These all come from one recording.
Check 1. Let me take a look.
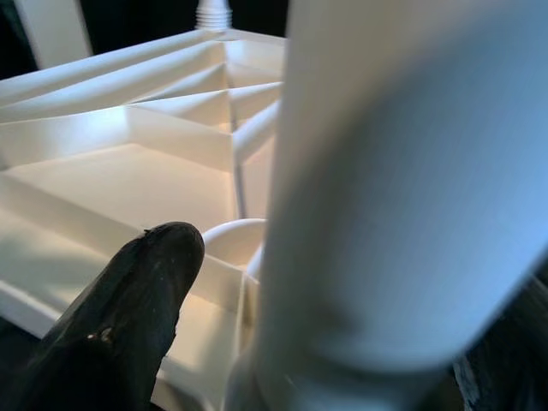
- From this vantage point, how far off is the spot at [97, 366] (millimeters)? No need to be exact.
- 55 millimetres
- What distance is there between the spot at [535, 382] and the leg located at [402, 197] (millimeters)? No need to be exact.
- 48 millimetres
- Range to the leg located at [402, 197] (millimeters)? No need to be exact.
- 38 millimetres
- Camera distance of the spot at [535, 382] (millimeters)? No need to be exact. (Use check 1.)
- 58 millimetres
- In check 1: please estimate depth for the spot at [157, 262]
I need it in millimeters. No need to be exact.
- 73 millimetres
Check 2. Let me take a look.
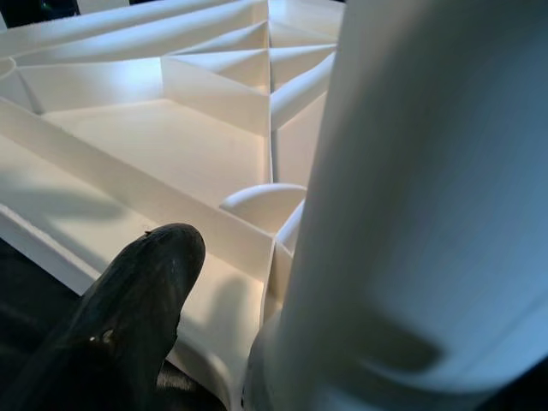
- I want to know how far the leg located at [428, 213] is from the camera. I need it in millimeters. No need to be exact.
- 52 millimetres
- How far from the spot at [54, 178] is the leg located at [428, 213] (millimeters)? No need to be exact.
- 194 millimetres
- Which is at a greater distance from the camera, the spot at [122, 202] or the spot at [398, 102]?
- the spot at [122, 202]
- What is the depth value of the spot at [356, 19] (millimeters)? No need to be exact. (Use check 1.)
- 38 millimetres
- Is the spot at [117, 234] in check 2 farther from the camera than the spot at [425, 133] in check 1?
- yes
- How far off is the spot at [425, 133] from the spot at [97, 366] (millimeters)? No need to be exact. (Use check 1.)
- 59 millimetres
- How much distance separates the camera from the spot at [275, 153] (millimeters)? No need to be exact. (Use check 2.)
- 208 millimetres
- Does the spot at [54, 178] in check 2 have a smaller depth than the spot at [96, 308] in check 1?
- no
